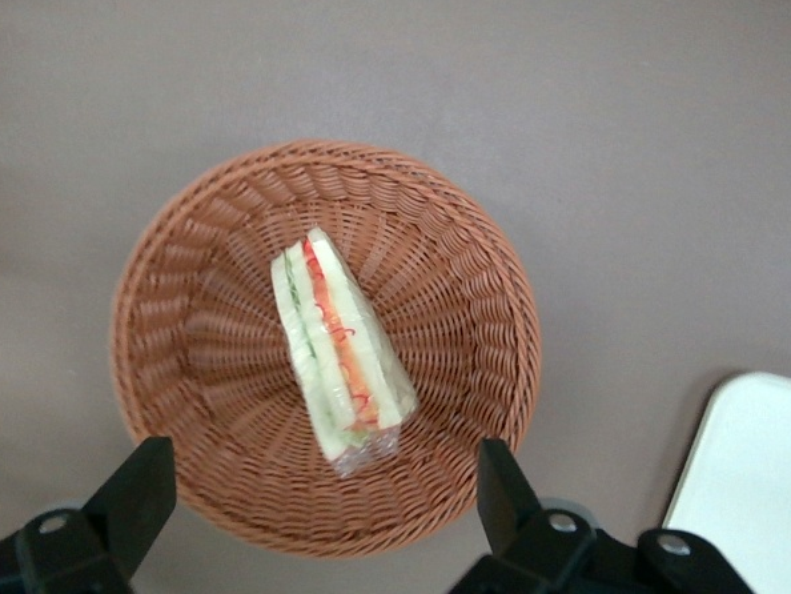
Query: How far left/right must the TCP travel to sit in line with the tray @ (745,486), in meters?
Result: 0.31 meters right
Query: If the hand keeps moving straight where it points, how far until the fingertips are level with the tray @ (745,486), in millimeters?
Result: 221 millimeters
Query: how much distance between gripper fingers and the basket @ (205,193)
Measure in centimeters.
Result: 22 centimeters
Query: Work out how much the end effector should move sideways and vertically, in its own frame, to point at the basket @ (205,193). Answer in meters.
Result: 0.09 meters left / 0.08 meters up
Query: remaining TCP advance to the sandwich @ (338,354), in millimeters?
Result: 135 millimeters
